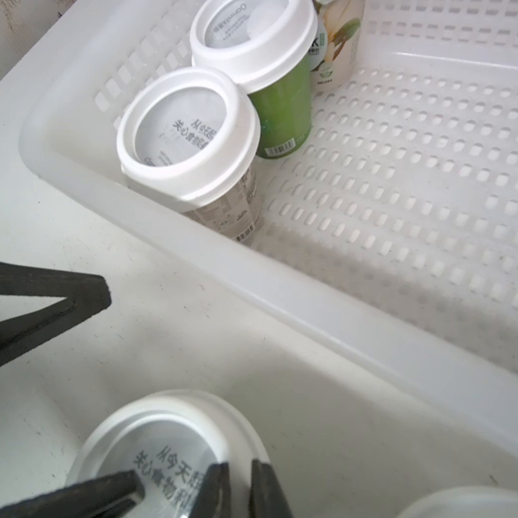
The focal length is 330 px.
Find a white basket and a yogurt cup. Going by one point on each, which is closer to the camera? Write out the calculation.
White basket: at (488, 198), depth: about 19.0 cm
Yogurt cup: at (189, 128), depth: about 16.9 cm
Comparison: 16.9 < 19.0
Closer to the camera: yogurt cup
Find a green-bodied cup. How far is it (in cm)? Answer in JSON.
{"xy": [281, 101], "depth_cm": 19.7}
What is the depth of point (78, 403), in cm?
21.5
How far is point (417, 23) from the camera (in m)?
0.224
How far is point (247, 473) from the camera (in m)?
0.094
